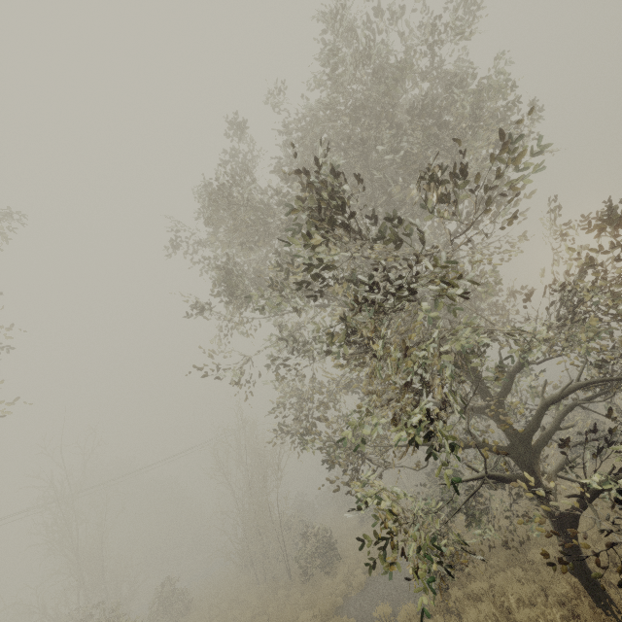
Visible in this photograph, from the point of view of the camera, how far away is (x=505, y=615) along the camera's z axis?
8234 millimetres

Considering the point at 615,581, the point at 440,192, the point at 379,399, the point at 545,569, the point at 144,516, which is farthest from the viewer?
the point at 144,516

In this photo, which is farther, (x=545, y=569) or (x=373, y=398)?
(x=545, y=569)

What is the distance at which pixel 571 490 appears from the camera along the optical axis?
13086mm

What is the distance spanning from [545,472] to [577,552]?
5.55 ft

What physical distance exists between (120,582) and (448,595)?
27.1 m

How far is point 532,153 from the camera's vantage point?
387cm

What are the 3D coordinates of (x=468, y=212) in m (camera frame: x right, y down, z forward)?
(4.35, -2.72, 8.57)

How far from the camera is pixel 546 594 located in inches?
336

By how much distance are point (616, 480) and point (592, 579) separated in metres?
2.66

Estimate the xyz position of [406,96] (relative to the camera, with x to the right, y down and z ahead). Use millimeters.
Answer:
(2573, -5760, 8359)

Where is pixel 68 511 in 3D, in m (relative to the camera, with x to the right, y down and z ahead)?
(-18.77, 15.54, 24.08)

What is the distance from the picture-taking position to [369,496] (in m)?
5.61

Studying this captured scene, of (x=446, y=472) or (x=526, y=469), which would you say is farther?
(x=526, y=469)

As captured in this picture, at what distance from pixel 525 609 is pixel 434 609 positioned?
3414 mm

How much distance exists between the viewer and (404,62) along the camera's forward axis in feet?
23.3

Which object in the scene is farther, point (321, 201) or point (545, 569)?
point (545, 569)

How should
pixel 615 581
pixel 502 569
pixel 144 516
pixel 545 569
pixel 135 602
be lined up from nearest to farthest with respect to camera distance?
pixel 615 581
pixel 545 569
pixel 502 569
pixel 135 602
pixel 144 516

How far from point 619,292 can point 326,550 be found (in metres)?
17.7
